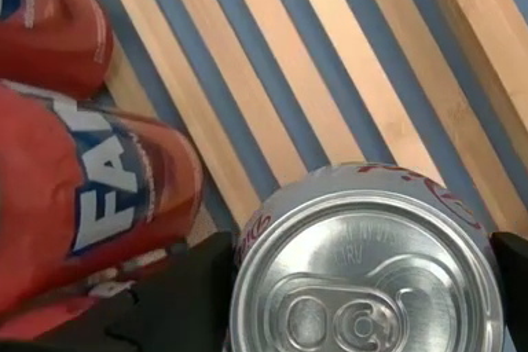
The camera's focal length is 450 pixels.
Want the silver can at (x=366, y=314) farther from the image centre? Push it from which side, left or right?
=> left
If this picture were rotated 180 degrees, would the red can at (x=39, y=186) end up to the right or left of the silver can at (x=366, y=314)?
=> right
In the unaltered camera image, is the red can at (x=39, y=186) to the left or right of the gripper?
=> left
